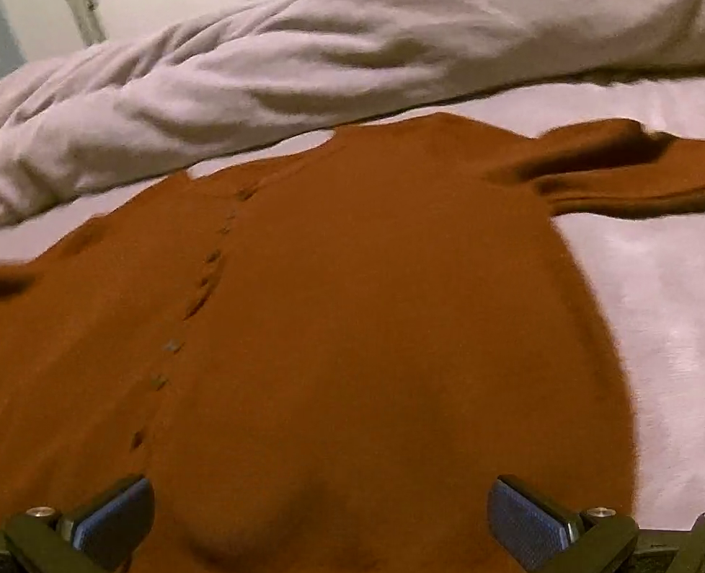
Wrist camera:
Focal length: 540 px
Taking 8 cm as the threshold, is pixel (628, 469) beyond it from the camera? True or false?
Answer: true
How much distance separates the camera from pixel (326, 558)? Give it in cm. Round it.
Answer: 19 cm
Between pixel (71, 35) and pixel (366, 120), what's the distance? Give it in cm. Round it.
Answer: 227 cm
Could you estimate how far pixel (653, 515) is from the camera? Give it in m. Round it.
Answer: 0.17 m
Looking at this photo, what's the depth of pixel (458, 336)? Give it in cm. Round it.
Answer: 26 cm
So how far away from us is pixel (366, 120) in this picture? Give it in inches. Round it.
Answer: 23 in
